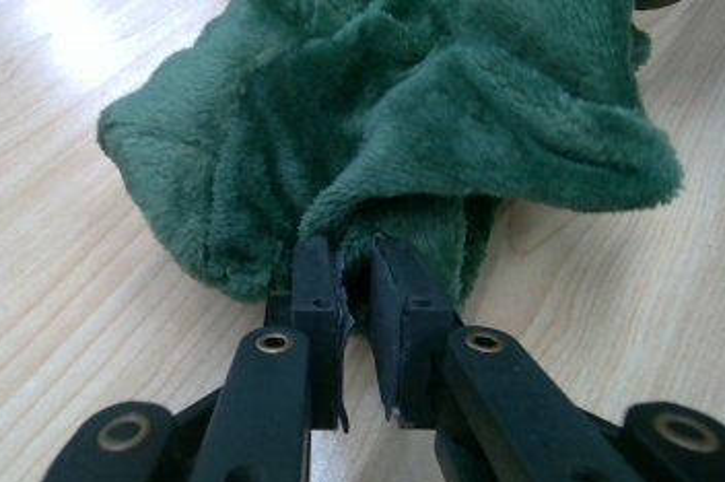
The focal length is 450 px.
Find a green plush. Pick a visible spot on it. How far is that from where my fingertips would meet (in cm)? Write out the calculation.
Where the fingertips would meet: at (343, 277), depth ≈ 11.4 cm
Green plush: at (349, 120), depth ≈ 11.1 cm
Ahead = object depth - fingertip depth = 11.1 - 11.4 = -0.3 cm
Right of the fingertips ≈ 0.1 cm
Down from the fingertips ≈ -3.9 cm
Total distance = √(ahead² + right² + down²) = √((-0.3)² + 0.1² + (-3.9)²) = 3.9 cm
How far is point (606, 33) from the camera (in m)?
0.08
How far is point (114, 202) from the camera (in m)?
0.18
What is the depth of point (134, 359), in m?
0.14
